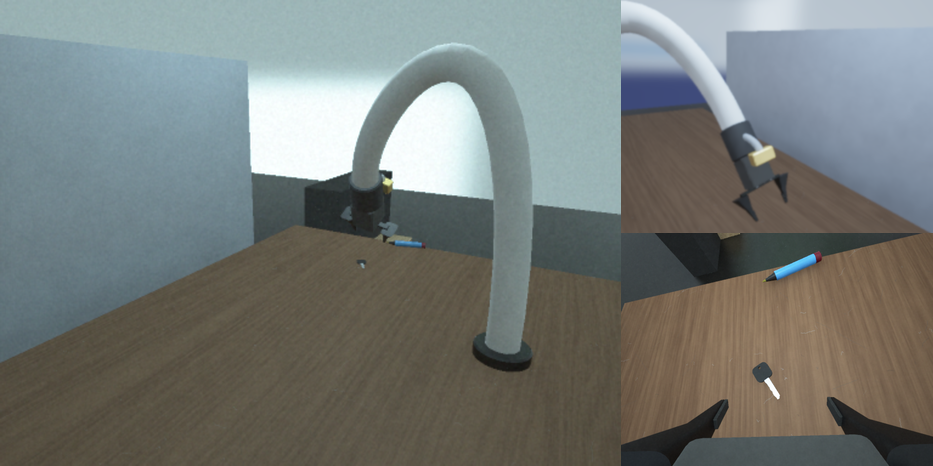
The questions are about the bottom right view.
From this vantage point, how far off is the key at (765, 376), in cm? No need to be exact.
21 centimetres.
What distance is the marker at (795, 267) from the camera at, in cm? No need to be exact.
26 centimetres.
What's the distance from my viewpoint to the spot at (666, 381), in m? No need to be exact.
0.25 metres.
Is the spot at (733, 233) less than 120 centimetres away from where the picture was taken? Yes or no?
No.
